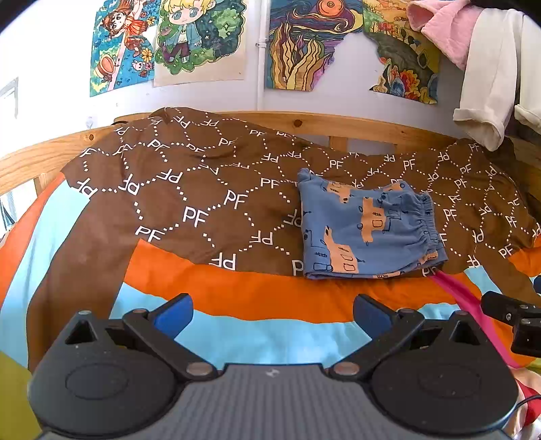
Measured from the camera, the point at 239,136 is 0.480 meters away.
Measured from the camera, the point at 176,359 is 0.064 meters away.
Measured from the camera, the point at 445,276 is 0.296 meters away.
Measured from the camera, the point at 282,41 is 0.518 meters away.
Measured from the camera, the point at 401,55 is 0.517 meters away.
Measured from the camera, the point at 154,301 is 0.206 meters away.
